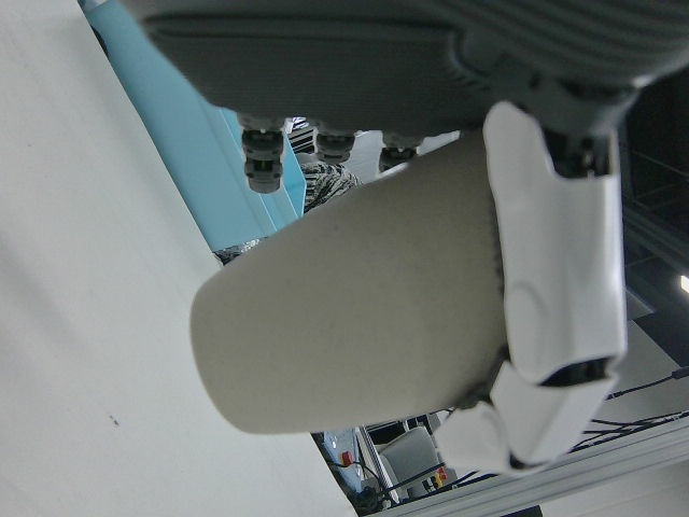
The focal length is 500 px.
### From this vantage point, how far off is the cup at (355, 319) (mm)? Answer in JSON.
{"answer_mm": 106}

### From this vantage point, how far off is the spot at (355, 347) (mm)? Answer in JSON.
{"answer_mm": 107}

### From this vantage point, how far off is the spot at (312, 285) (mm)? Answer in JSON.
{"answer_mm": 111}

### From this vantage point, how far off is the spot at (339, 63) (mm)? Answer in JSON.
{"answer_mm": 80}

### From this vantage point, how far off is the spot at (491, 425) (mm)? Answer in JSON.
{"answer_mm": 95}

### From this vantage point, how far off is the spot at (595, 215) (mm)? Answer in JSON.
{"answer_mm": 73}

